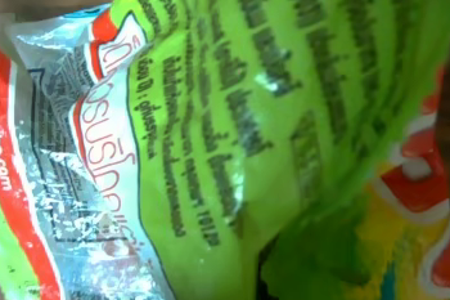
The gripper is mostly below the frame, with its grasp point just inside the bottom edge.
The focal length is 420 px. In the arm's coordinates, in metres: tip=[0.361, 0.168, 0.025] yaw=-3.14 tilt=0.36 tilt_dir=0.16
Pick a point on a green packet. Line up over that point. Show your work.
Green packet: at (179, 130)
Spot straight below the gripper: (272, 212)
Gap right in the picture ≈ -0.006 m
Gap up in the picture ≈ 0.044 m
Picture right, in the arm's axes = (cos(yaw), sin(yaw)) = (cos(-3.14), sin(-3.14)) = (-1.000, -0.002)
Picture up, in the arm's axes = (-sin(yaw), cos(yaw)) = (0.002, -1.000)
Move = gap right * picture right + gap up * picture up = -0.006 * (-1.000, -0.002) + 0.044 * (0.002, -1.000) = (0.006, -0.044) m
New position = tip + move = (0.361, 0.168) + (0.006, -0.044) = (0.367, 0.124) m
Length of the move = sqrt(0.006^2 + (-0.044)^2) = 0.044 m
Lined up already (within 0.02 m)? 0.044 >= 0.02, so no
